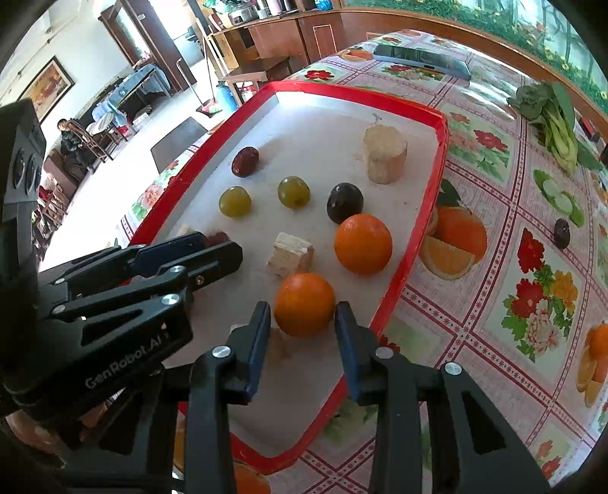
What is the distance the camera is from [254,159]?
0.194 metres

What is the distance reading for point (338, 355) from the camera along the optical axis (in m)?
0.127

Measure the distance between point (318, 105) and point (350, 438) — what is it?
298mm

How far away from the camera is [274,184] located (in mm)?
190

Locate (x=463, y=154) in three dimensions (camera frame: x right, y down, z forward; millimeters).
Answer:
(152, -90, 167)

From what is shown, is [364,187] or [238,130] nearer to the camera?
[364,187]

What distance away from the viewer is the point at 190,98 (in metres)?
2.212

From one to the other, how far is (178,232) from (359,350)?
0.184 metres

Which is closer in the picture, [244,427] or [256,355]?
[256,355]

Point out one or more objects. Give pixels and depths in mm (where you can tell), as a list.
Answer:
- red-rimmed tray (418, 213)
- pale cube (291, 255): 136 mm
- small dark plum (561, 233)

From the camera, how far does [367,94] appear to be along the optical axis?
0.184 metres

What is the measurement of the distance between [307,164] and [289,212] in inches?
1.98

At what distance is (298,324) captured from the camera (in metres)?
0.106

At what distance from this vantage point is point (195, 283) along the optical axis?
0.105 metres

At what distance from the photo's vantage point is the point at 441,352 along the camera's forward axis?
0.115m

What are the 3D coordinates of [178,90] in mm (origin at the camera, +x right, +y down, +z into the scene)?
(-1852, -2408, 2547)

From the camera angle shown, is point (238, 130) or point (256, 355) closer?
point (256, 355)

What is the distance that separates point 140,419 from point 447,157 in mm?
258
